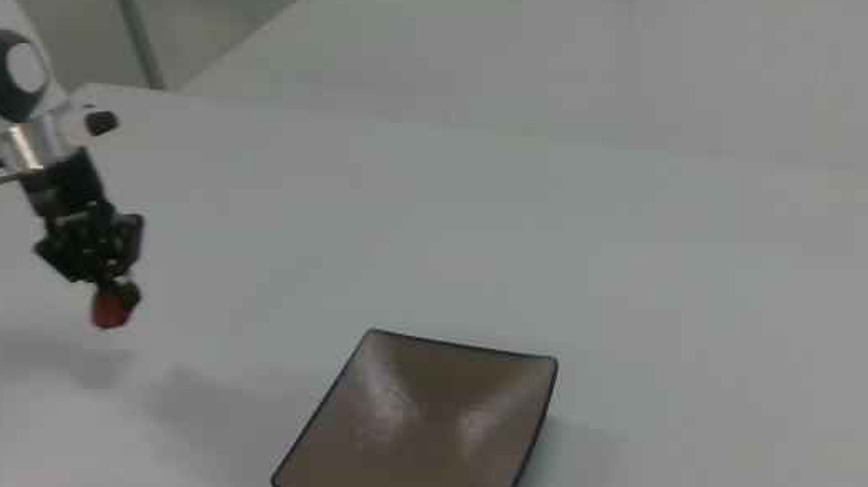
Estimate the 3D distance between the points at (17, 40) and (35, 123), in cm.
9.4
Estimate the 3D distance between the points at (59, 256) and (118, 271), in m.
0.07
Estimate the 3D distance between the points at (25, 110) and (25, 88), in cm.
2.1
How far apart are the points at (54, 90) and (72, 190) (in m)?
0.10
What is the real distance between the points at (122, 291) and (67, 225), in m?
0.09
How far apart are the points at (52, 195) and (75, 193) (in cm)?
2.3
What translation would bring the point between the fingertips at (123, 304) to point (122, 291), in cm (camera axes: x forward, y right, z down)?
-1.8, 0.3, -1.7
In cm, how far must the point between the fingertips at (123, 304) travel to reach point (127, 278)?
3.5
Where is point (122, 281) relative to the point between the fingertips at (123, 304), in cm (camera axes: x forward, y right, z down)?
-2.2, 0.5, -2.8
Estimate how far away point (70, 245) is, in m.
1.07
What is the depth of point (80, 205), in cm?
103.9
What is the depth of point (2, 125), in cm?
92.0
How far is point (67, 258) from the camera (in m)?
1.10
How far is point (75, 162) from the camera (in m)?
1.04
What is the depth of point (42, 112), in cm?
100.5
